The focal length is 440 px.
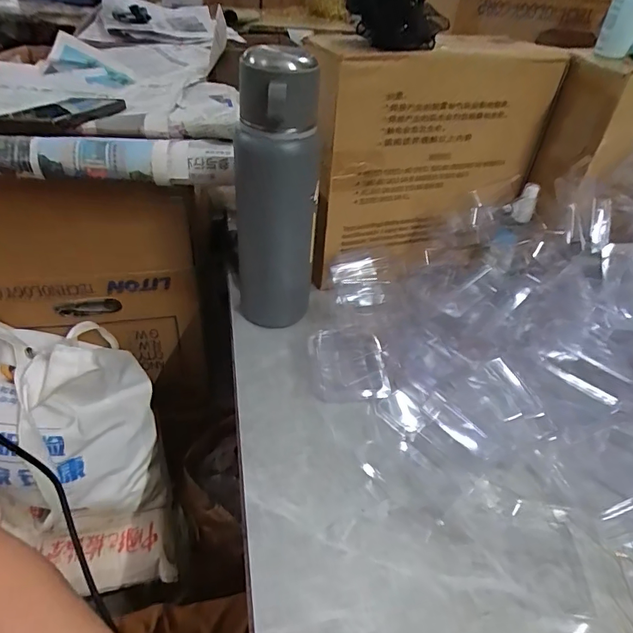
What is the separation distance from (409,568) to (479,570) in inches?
2.08

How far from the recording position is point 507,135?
52.9 centimetres

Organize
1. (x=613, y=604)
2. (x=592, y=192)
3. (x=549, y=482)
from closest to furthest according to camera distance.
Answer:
(x=613, y=604), (x=549, y=482), (x=592, y=192)

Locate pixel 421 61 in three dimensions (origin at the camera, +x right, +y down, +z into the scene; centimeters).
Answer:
(10.4, -25.1, 42.9)

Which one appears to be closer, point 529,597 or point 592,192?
point 529,597

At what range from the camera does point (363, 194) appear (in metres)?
0.51

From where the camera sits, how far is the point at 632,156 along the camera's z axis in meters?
0.50

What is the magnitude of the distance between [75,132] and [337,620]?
1.675ft

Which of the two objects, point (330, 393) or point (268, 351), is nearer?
point (330, 393)

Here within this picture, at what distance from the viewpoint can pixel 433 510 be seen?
1.177 feet

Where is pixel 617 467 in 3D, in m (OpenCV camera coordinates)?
(0.271, 0.136, 0.394)

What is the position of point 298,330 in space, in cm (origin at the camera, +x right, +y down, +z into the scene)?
(-2.1, 1.7, 51.1)

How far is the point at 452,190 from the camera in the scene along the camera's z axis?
1.802 ft

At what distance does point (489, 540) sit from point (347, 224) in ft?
1.18

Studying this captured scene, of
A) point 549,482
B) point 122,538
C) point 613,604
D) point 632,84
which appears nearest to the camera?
point 613,604

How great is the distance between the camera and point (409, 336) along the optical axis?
48.6cm

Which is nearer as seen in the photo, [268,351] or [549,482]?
[549,482]

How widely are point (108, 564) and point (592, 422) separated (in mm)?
587

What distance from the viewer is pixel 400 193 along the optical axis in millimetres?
529

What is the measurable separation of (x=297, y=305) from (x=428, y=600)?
31.4cm

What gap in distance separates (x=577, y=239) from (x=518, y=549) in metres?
0.31

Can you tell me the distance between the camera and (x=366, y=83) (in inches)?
16.74

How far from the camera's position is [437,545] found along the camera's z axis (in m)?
0.34
